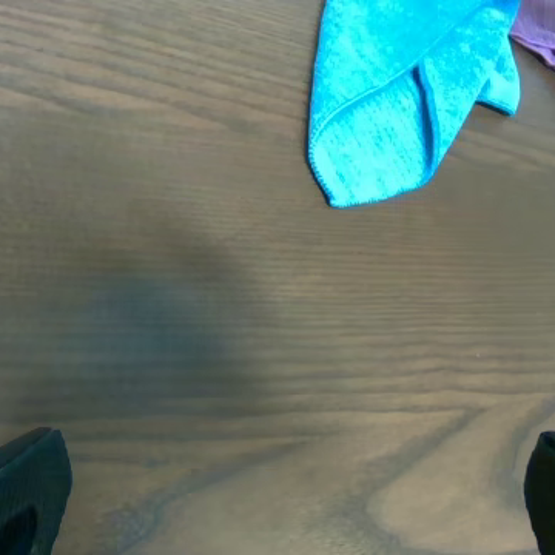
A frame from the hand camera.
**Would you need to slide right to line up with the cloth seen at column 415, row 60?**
Yes

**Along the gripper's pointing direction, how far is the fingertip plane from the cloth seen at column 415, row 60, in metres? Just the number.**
0.351

